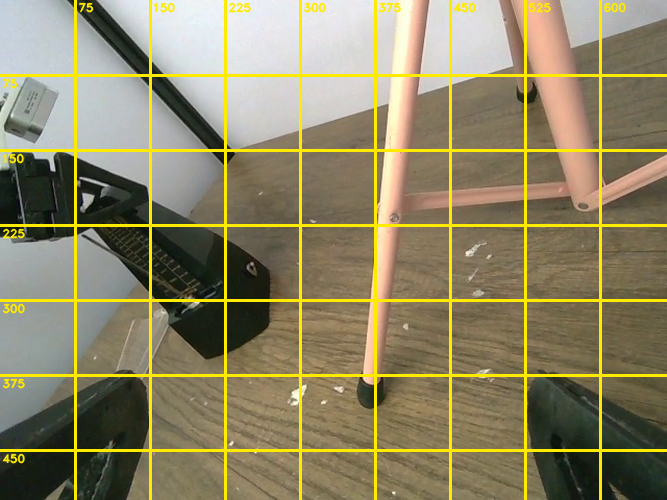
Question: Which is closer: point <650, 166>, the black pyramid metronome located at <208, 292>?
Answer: point <650, 166>

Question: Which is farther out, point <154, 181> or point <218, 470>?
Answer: point <154, 181>

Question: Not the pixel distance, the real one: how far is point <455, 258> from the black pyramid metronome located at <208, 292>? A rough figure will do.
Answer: approximately 25 cm

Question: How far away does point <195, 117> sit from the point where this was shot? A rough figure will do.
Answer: approximately 86 cm

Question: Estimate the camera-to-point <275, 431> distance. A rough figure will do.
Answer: approximately 34 cm

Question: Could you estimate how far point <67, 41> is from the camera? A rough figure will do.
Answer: approximately 71 cm

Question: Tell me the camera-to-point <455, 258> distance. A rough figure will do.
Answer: approximately 35 cm

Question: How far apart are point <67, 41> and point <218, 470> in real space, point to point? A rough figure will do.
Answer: approximately 76 cm

